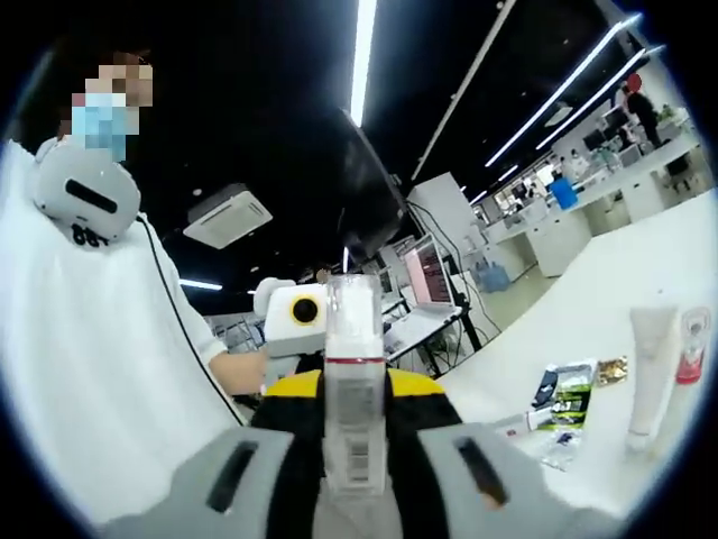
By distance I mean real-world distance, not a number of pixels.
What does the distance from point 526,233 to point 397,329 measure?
8.575 feet

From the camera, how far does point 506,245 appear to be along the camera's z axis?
10.480 feet

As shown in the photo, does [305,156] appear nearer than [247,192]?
No

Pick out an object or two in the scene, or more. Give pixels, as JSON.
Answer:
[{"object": "tube", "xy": [649, 365]}]

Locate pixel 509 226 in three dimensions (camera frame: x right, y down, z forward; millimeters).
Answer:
(2401, -652, 3102)

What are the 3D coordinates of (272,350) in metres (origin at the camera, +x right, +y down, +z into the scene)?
(-0.075, 0.073, 0.189)

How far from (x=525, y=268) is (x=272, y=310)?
395.9 centimetres

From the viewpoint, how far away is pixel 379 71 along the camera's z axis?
171.1 centimetres

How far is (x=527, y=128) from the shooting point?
11.001 ft

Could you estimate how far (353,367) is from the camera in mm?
103

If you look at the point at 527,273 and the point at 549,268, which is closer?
the point at 549,268

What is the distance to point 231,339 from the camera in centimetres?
544.9

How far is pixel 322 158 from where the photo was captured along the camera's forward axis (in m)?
2.67

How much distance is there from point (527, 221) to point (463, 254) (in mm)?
1663

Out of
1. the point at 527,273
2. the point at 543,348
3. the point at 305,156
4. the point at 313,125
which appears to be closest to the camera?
the point at 543,348

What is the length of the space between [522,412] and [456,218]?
4.50m

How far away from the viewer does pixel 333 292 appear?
4.60 inches

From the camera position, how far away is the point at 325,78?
155.6 centimetres
